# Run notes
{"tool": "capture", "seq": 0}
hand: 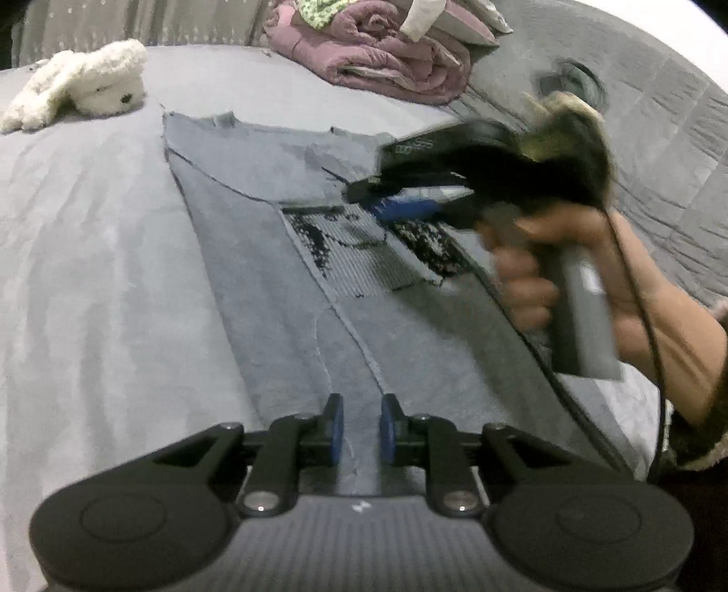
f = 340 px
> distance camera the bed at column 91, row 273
Around 0.154 meters.
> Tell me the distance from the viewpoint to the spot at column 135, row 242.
Around 0.182 meters.
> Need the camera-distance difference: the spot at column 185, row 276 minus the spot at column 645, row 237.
Around -0.376 meters.
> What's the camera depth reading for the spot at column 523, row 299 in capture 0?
Around 0.197 meters.
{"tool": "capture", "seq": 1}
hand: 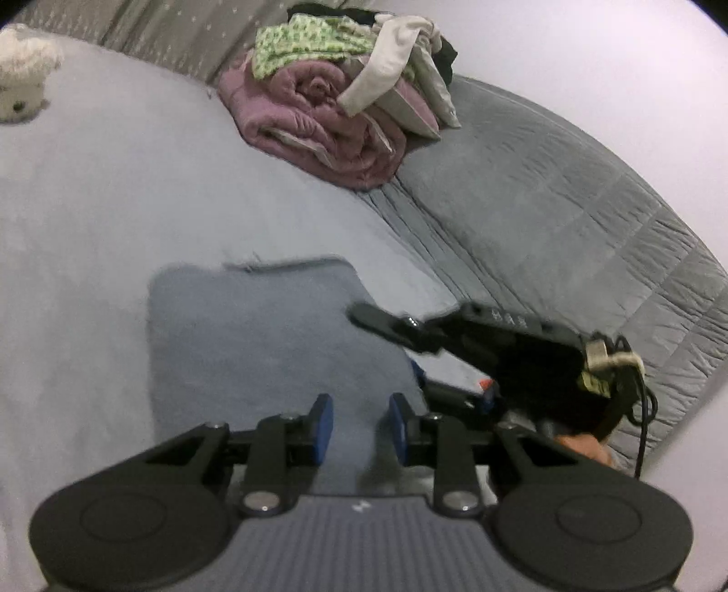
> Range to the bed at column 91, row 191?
Around 0.228 meters.
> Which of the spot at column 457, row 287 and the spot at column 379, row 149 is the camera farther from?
The spot at column 379, row 149.
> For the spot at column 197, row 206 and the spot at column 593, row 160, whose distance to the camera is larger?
The spot at column 593, row 160.
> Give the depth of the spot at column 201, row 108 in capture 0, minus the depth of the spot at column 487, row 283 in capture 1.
-0.394 meters.
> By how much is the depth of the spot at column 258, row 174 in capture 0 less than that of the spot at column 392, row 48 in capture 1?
0.419 meters.
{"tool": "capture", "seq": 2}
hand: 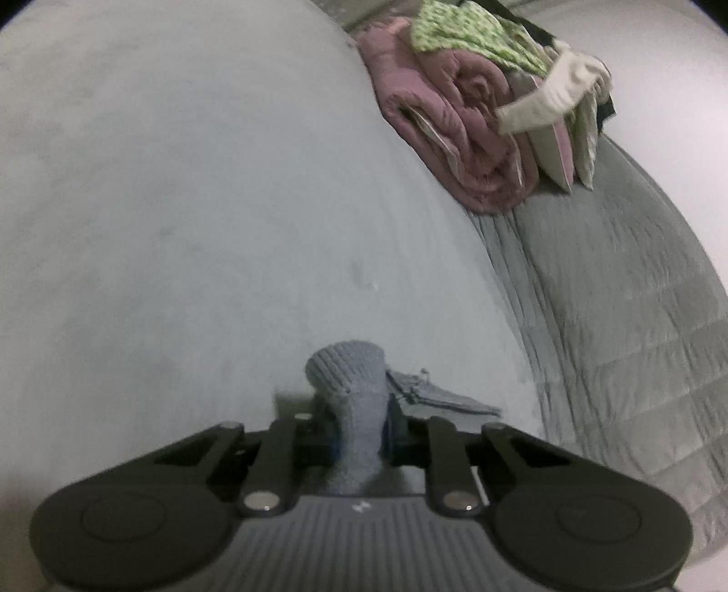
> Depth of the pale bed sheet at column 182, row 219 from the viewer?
Around 0.133 meters.
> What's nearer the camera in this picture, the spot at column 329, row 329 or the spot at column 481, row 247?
The spot at column 329, row 329.
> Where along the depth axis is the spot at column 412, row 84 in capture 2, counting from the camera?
Around 0.601 meters.
